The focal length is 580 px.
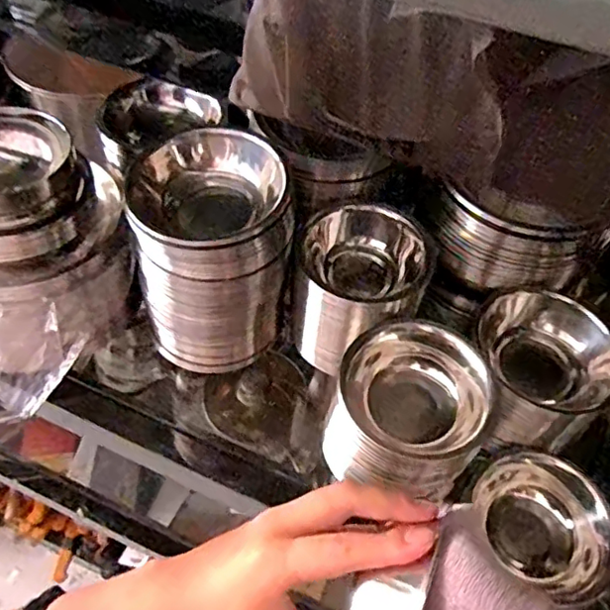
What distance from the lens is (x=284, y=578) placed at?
301mm

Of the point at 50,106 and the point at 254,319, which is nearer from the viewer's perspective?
the point at 254,319

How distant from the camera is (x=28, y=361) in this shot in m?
0.500

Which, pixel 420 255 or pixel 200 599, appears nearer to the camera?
pixel 200 599

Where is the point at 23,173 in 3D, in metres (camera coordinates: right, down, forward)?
(-0.245, -0.114, 0.508)

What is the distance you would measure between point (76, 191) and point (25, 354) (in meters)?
0.148

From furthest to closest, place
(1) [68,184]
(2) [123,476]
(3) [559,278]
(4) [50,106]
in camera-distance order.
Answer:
(2) [123,476] → (4) [50,106] → (3) [559,278] → (1) [68,184]

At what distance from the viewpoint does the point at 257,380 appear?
38.76 inches

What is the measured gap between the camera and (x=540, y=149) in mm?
504

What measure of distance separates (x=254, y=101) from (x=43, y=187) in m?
0.205

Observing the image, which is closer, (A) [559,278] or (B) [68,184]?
(B) [68,184]

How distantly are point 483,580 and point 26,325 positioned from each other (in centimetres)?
40.3

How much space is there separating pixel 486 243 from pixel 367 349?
18.7 cm

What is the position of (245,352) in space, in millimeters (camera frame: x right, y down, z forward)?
(-58, 46, 566)

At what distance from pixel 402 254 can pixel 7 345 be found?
346 mm

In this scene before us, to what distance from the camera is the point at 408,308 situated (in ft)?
1.643

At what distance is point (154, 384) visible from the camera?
0.973 metres

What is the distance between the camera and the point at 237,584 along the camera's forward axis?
314mm

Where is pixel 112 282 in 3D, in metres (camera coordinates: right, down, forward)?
(-0.175, -0.020, 0.530)

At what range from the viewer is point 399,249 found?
51.2cm

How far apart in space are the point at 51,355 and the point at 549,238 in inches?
17.98

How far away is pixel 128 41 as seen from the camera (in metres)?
1.455

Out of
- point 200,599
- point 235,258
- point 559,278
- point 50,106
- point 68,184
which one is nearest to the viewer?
point 200,599
